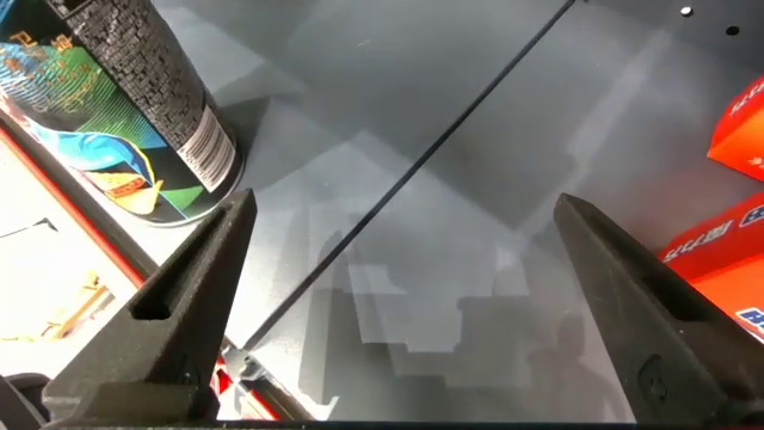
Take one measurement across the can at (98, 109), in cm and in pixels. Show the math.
Actual size: about 6.0 cm
Edges: (42, 144), (185, 56)
Size in the image = sqrt((185 - 42)^2 + (144 - 56)^2) = 168 px
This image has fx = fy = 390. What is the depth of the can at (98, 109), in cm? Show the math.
Depth = focal length * actual size / size in the image = 390 * 6.0 / 168 = 13.9 cm
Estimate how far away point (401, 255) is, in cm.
19.2
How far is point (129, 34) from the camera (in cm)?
12.4
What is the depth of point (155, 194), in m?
0.175
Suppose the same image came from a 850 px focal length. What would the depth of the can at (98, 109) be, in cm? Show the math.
Depth = focal length * actual size / size in the image = 850 * 6.0 / 168 = 30.4 cm
